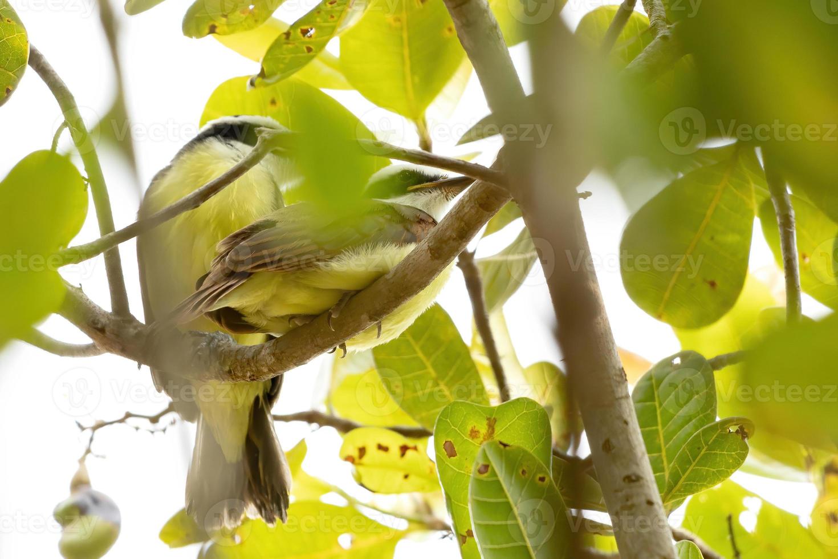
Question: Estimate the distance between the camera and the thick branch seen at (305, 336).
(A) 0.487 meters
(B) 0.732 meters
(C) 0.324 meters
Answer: (A) 0.487 meters

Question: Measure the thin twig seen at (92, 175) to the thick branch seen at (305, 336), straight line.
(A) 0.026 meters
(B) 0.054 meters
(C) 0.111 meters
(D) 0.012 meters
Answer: (C) 0.111 meters

